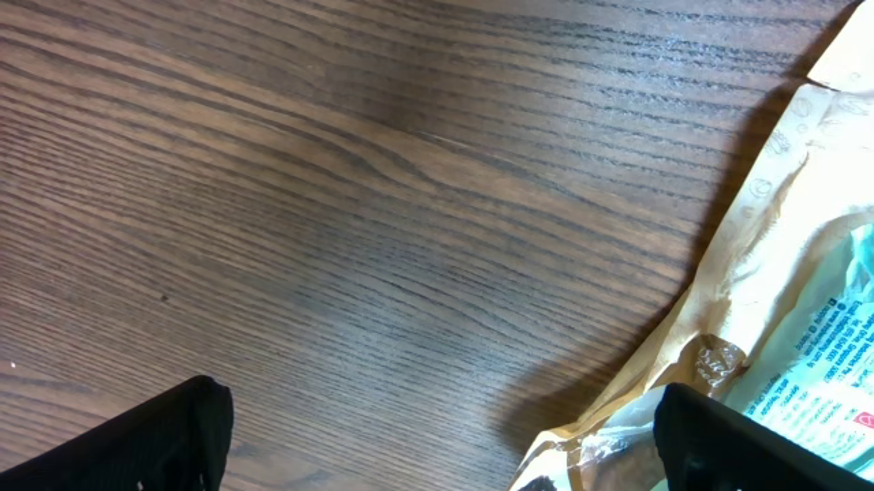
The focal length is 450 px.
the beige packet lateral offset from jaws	10.7cm to the right
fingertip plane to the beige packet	5.0cm
